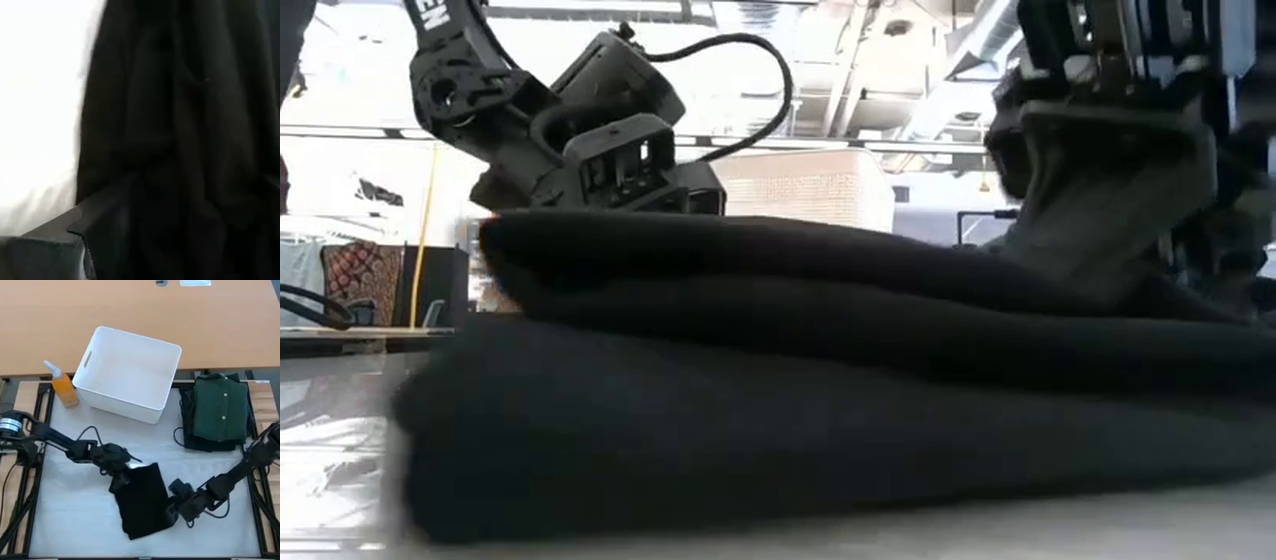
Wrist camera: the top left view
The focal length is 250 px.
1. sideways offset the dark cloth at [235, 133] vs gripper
Right 1.4 centimeters.
